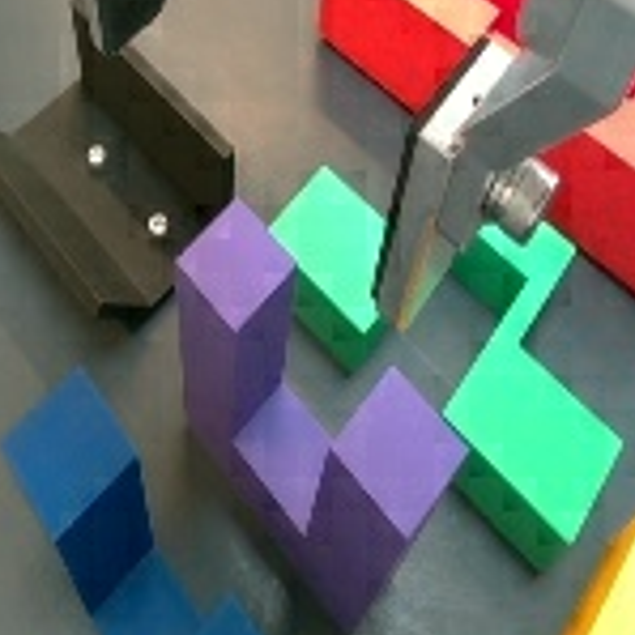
### Estimate depth: the green notched block @ column 483, row 377. Use inches. A rough figure will do. Leave out the unit.
12

### Estimate the real-world distance between the green notched block @ column 483, row 377 and the fixture @ column 91, row 176. Use inches. A rough figure will do. Leave out the unit.
8

### Distance of the point at column 381, row 129 from the lens? Use inches. A rough figure will do. Leave out the unit.
15

### Q: distance between the point at column 112, row 428 and the point at column 449, row 23? Use inches. A rough figure will do. Leave out the unit.
10

### the camera and the point at column 449, row 23 less than 20 inches apart?
Yes

### From this vantage point, how far off is the fixture @ column 91, row 176? Use inches. A rough figure will do. Leave out the unit.
14

### Need depth of the point at column 291, row 210 from the camera. Use inches. A rough figure will do. Leave out the unit.
13

### Please identify which of the point at column 112, row 428 and the point at column 603, row 245 is nearest the camera.
point at column 112, row 428

